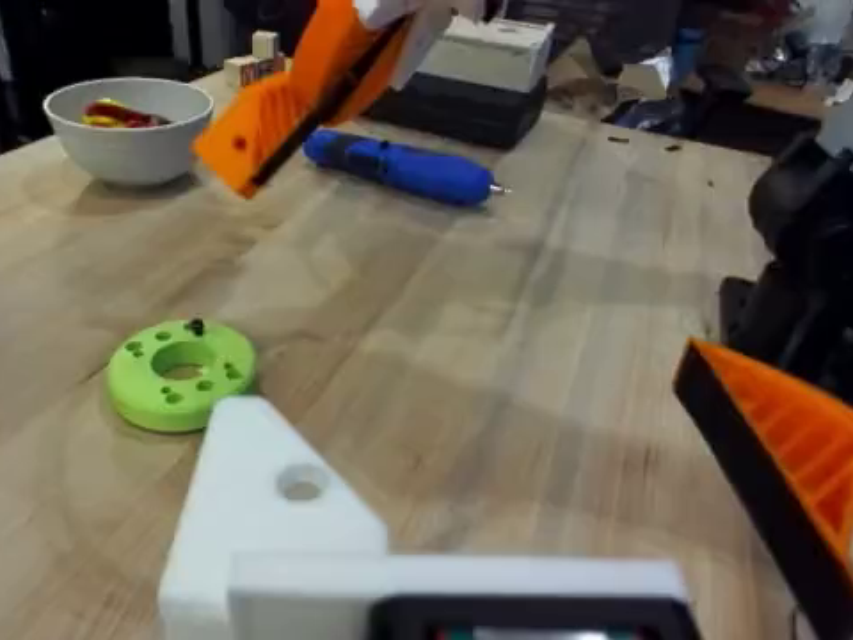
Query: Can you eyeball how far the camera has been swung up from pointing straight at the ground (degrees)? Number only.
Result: 55
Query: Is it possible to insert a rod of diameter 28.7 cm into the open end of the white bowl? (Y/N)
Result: N
